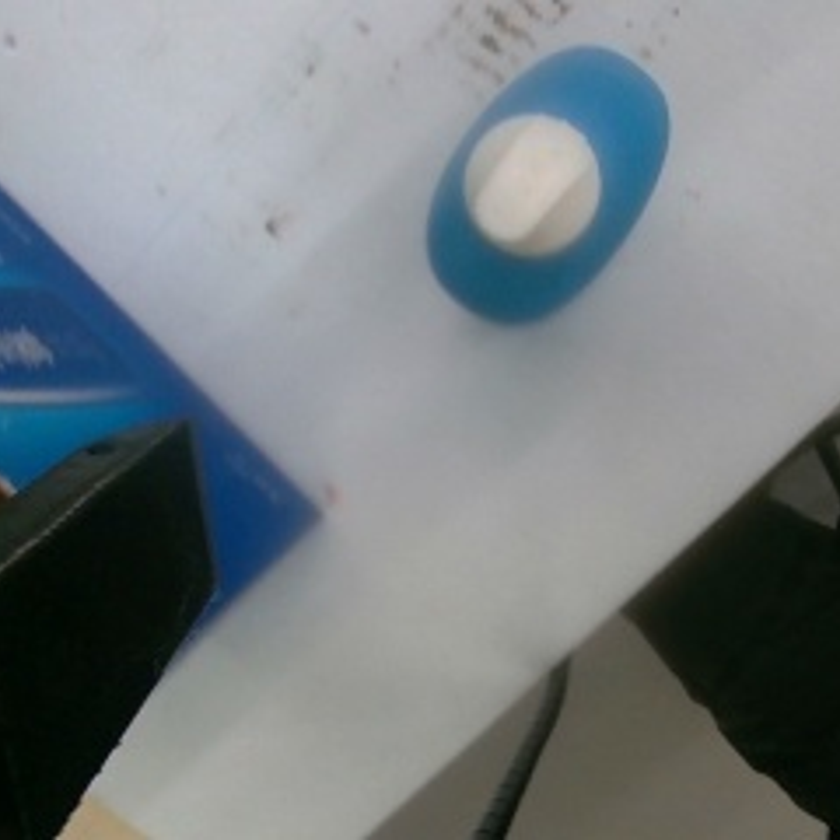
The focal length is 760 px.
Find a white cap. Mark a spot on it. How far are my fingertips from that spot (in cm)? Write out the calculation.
Where the fingertips would meet: at (566, 463), depth ≈ 11.2 cm
White cap: at (530, 166), depth ≈ 17.5 cm
Forward = object depth − fingertip depth = 17.5 − 11.2 = 6.3 cm
Right of the fingertips ≈ -0.2 cm
Down from the fingertips ≈ -6.5 cm
Distance = √(forward² + right² + down²) = √(6.3² + (-0.2)² + (-6.5)²) = 9.1 cm
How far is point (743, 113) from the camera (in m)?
0.350
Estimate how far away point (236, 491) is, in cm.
33.9
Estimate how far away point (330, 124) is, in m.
0.362
